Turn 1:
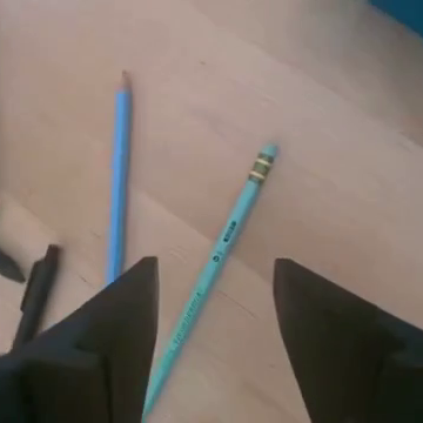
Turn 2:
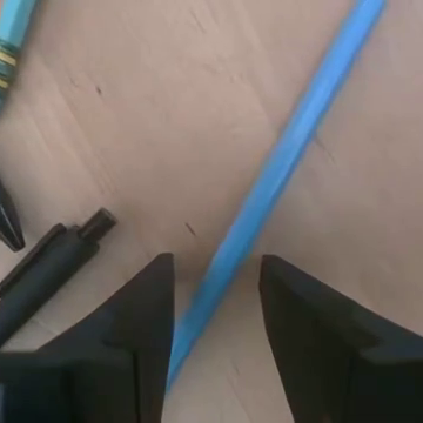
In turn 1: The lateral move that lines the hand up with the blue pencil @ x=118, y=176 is 1.9 inches to the left.
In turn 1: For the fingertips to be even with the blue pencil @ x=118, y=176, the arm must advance 3.9 inches.
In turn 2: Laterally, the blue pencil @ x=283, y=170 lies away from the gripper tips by 0.5 inches to the right.
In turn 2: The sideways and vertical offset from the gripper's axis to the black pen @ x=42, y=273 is 1.9 inches to the left and 0.3 inches up.
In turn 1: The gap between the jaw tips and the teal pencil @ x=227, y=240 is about 3.3 inches.
